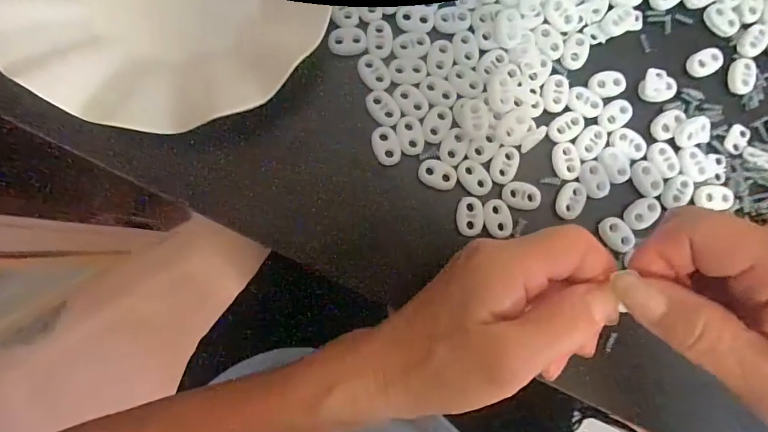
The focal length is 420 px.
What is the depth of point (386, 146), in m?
0.24
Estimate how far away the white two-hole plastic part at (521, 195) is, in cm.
24.3
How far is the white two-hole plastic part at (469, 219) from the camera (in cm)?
24.0
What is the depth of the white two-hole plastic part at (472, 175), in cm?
24.2
